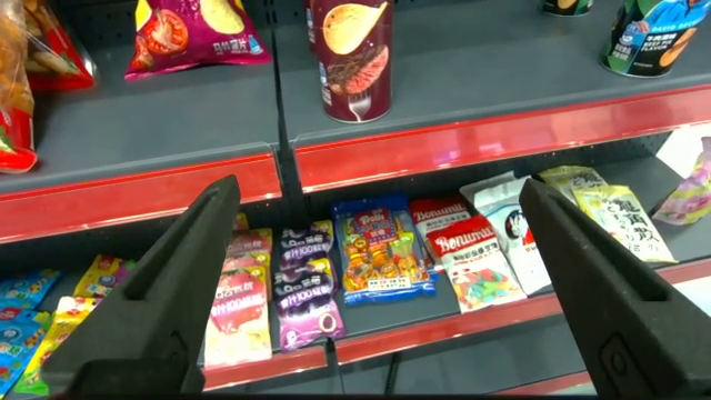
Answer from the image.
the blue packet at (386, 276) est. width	6 inches.
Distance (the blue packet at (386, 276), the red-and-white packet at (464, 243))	6 inches.
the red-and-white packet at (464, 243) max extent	6 inches.
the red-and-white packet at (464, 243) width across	4 inches.
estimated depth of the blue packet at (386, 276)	26 inches.
